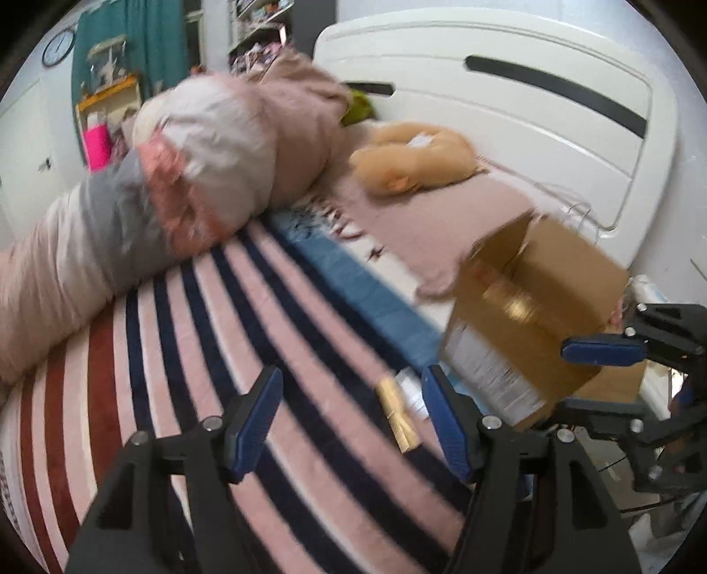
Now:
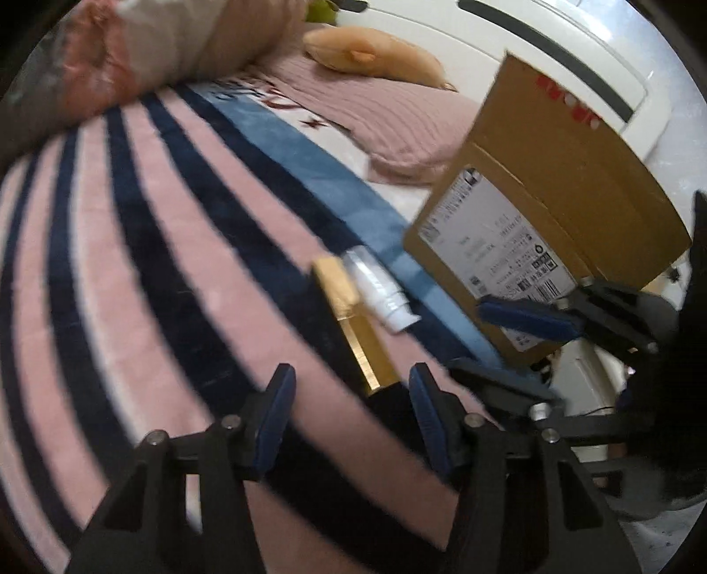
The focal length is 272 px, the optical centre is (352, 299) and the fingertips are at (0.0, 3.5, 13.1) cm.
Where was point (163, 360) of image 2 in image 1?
[300, 437]
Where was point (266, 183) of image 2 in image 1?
[348, 322]
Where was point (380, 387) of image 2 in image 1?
[410, 448]
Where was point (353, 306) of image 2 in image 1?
[399, 407]
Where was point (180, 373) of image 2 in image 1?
[311, 443]
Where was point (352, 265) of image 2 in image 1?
[401, 381]
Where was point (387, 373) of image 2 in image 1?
[415, 440]
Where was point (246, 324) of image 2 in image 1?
[342, 419]
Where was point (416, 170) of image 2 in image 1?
[447, 292]
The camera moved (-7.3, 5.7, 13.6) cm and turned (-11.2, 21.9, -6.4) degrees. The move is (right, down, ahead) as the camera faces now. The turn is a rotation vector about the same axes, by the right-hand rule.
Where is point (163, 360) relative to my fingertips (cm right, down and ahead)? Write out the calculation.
Same point in image 1: (300, 437)
Lens distortion: too large to triangulate
Depth ~ 11.2 cm
Right of the camera ~ -9.7 cm
Down from the camera ~ 3.1 cm
From the fingertips = (right, down, depth) - fingertips = (-9.7, 3.1, 11.2) - (0.0, 3.5, 13.1) = (-9.7, -0.4, -1.9) cm
Is that point where the fingertips would close? no
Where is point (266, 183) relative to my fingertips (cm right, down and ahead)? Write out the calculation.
Same point in image 1: (348, 322)
Lens distortion: too large to triangulate
Depth ~ 21.3 cm
Right of the camera ~ -7.5 cm
Down from the camera ~ -10.1 cm
From the fingertips = (right, down, depth) - fingertips = (-7.5, -10.1, 21.3) - (0.0, 3.5, 13.1) = (-7.5, -13.6, 8.2) cm
Is that point where the fingertips would close? no
